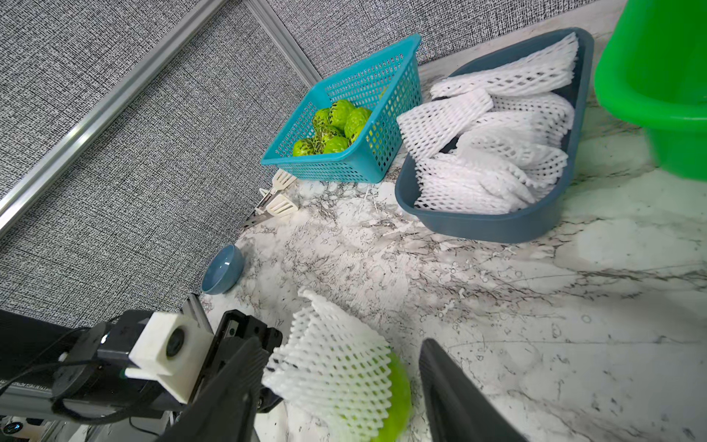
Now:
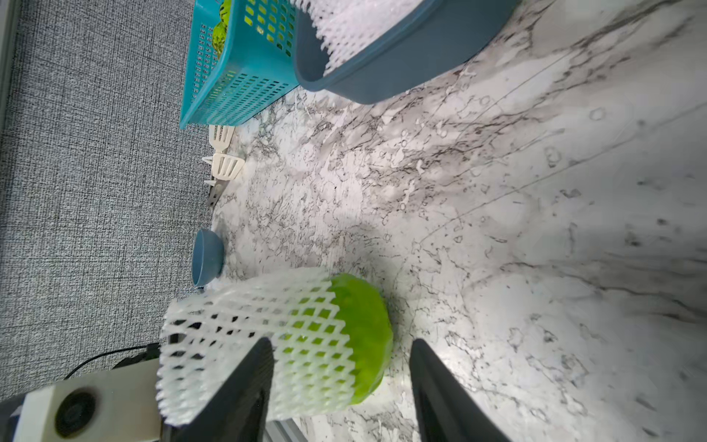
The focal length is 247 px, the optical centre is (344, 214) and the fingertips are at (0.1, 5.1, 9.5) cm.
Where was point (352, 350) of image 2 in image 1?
[390, 404]
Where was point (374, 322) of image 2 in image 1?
[404, 394]
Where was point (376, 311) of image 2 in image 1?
[406, 386]
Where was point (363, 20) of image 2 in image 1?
[459, 194]
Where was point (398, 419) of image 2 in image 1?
out of view
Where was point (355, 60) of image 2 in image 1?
[449, 215]
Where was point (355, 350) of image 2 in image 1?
[392, 405]
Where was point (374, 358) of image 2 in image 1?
[399, 420]
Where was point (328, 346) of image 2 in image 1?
[379, 392]
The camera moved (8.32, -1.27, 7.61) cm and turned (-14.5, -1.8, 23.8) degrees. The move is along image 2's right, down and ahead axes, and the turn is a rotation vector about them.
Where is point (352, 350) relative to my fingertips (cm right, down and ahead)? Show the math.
Same point in image 1: (390, 404)
Lens distortion: small
Without the rotation = (390, 404) rotated by (14.5, 1.8, -23.8) degrees = (444, 292)
Shift in x = 444 - 352 = 92 px
Pixels from centre = 444 - 344 = 100 px
Depth = (focal length * move right - pixels from centre * move ahead) / shift = (247 * 8.32 - 100 * 7.61) / 92 = (2055.04 - 761) / 92 = 1294.04 / 92 = 14.1 cm
Right of the camera: about 0.5 cm
Down from the camera: about 7.2 cm
Offset = (right, down, depth) - fingertips = (0.5, 7.2, 14.1) - (0.1, 5.1, 9.5) = (0.4, 2.1, 4.6) cm
If I closed now, would that point be between the fingertips? no
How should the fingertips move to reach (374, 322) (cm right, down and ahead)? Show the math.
Same point in image 1: (404, 394)
Lens distortion: small
Without the rotation = (404, 394) rotated by (14.5, 1.8, -23.8) degrees = (453, 280)
Shift in x = 453 - 374 = 79 px
Pixels from centre = 453 - 344 = 109 px
Depth = (focal length * move right - pixels from centre * move ahead) / shift = (247 * 8.32 - 109 * 7.61) / 79 = (2055.04 - 829.49) / 79 = 1225.55 / 79 = 15.5 cm
Right of the camera: about 1.9 cm
Down from the camera: about 6.4 cm
Offset = (right, down, depth) - fingertips = (1.9, 6.4, 15.5) - (0.1, 5.1, 9.5) = (1.8, 1.3, 6.0) cm
If I closed now, would that point be between the fingertips? no
